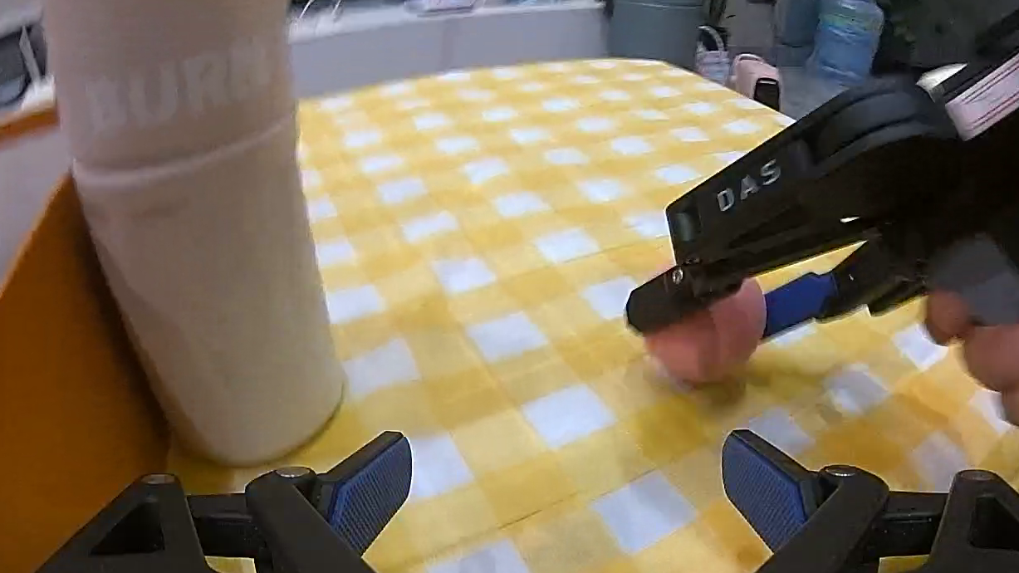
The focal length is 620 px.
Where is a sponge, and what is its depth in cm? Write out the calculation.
Pixel: (707, 338)
Edges: (663, 371), (765, 316)
Apparent size = √((765 − 663)² + (371 − 316)²) = 116 px
Actual size ≈ 4.9 cm
Depth = focal length × actual size / apparent size = 620 × 4.9 / 116 = 26.2 cm
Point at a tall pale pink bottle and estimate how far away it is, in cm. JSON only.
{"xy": [196, 204], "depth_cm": 16.6}
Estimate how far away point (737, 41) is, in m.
2.162
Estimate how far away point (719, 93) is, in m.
0.643
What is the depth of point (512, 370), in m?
0.279
